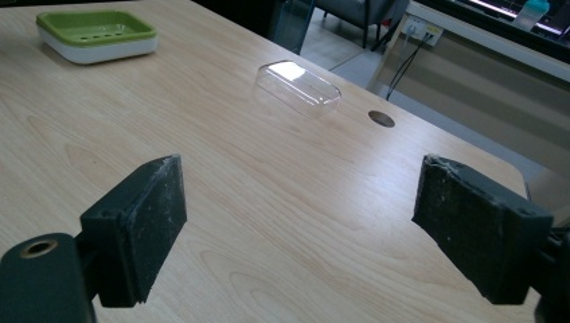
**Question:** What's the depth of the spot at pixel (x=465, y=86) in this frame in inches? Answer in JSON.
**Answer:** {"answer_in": 50.5}

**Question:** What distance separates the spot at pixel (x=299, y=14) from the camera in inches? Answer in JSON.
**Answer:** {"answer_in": 59.1}

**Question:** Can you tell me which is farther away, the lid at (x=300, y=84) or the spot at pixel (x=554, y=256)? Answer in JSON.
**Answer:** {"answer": "lid at (x=300, y=84)"}

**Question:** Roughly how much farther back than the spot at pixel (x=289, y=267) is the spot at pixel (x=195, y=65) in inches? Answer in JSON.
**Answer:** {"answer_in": 8.8}

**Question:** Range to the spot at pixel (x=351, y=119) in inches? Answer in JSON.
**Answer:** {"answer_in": 18.5}

